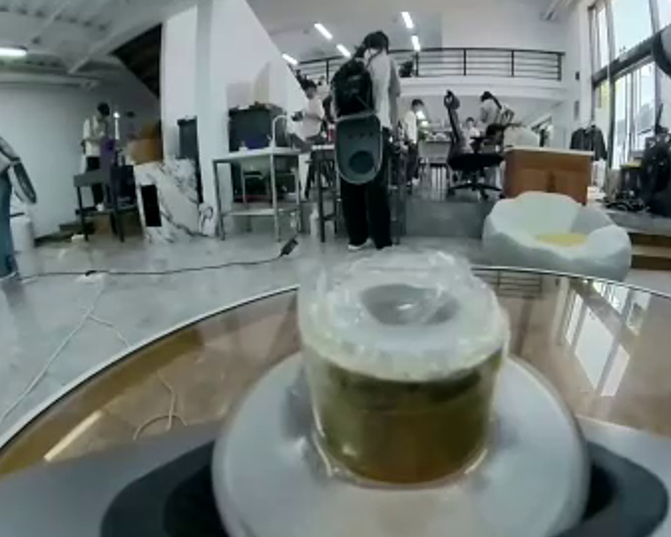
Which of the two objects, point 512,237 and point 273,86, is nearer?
point 512,237

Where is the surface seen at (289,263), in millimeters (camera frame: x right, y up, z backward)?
(-311, 33, -2068)

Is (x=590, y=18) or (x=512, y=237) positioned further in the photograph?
(x=590, y=18)

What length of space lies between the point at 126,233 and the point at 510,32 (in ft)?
27.631

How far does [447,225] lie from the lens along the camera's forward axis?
265.1 cm

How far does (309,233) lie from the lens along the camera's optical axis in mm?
2963

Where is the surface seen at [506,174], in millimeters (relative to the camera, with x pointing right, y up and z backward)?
(1327, 762, -2065)

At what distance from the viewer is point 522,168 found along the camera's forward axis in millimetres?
1898

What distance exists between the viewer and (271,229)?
334.3 cm

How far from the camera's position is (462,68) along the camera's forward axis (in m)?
5.798

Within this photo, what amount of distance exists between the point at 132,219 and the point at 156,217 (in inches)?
47.14

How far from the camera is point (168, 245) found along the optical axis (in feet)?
9.688

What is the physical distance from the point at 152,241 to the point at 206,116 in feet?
4.793

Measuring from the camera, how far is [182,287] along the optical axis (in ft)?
5.801

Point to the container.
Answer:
(401, 388)

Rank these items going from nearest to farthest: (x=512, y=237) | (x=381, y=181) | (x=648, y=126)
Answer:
(x=512, y=237) → (x=381, y=181) → (x=648, y=126)

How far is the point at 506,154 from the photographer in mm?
2019

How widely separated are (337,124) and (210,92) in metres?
1.903
